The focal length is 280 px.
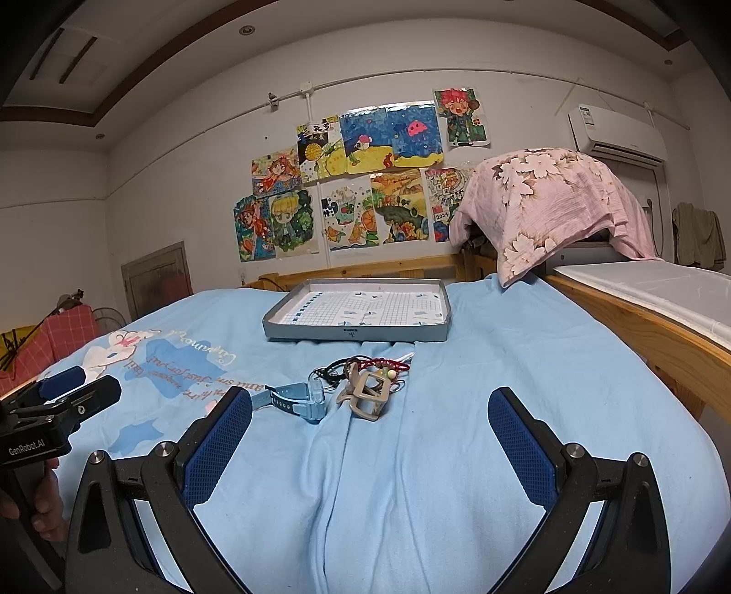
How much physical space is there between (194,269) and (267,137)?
37.96 inches

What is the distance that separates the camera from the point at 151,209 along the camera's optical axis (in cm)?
154.5

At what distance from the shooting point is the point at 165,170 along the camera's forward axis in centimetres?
145.3

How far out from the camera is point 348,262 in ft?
4.71

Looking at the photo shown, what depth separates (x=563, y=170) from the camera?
20.19 inches

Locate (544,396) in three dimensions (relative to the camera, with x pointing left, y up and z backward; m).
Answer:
(-0.159, -0.079, -0.208)

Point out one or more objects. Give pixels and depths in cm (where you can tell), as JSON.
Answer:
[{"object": "pale blue watch", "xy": [297, 402], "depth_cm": 30.0}, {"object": "wooden bed rail", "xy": [640, 320]}, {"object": "beige geometric hair clip", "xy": [368, 395], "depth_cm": 27.9}, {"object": "black cord bracelet", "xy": [331, 368]}, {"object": "pink floral cloth", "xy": [548, 201], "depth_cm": 51.3}, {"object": "shallow grey tray", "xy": [357, 332], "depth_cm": 47.9}]

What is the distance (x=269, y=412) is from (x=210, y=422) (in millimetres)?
247

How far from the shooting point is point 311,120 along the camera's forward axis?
1260 millimetres

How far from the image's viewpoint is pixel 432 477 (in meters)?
0.18

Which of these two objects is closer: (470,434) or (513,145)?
(470,434)

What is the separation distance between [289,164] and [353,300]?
1102 millimetres

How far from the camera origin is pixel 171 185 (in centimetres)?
147.3

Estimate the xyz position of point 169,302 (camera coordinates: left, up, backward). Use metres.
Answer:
(1.468, 0.041, -1.709)

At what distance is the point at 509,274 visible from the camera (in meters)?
0.52

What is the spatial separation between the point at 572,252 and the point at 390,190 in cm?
96.0

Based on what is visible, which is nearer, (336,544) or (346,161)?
(336,544)

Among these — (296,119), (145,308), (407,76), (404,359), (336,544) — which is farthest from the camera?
(145,308)
